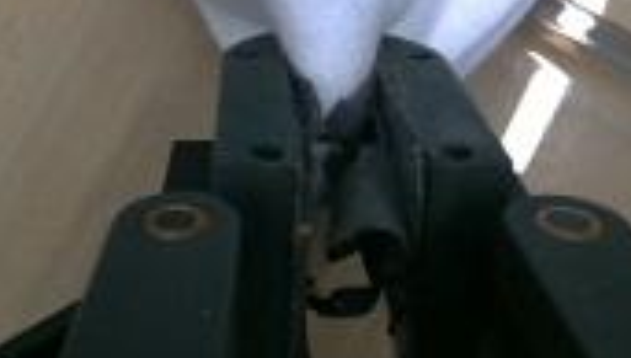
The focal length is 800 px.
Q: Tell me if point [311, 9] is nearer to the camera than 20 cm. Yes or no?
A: Yes
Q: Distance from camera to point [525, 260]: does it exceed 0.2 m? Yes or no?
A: No
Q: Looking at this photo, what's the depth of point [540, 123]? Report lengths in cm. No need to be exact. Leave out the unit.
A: 12
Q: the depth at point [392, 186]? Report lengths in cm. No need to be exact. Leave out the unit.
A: 9
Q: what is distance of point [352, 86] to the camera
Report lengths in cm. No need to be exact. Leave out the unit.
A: 9
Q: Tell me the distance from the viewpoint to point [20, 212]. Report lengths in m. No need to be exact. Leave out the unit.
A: 0.12
